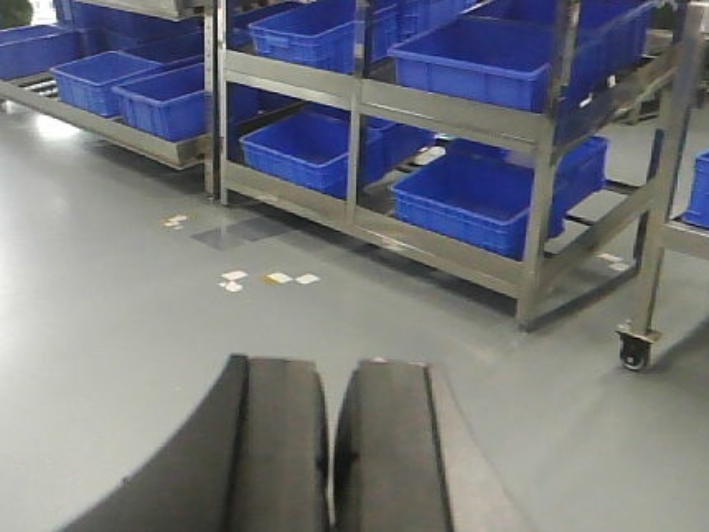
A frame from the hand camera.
Query: The spot at pixel (46, 264) — depth (meters)?
Result: Approximately 2.32 m
Query: How much more distant than the spot at pixel (587, 494) is the spot at pixel (671, 368) (meters)?
Result: Approximately 0.47 m
Query: Estimate the distance from the camera to the spot at pixel (310, 280). Use meters.
Result: Approximately 2.33 m
Query: How far off is the spot at pixel (671, 368) from the spot at pixel (46, 264) (meters)?
Result: Approximately 1.69 m
Query: In three-dimensional space, how far apart are the spot at pixel (294, 152) and the spot at pixel (587, 494) (meters)?
Result: Approximately 1.68 m
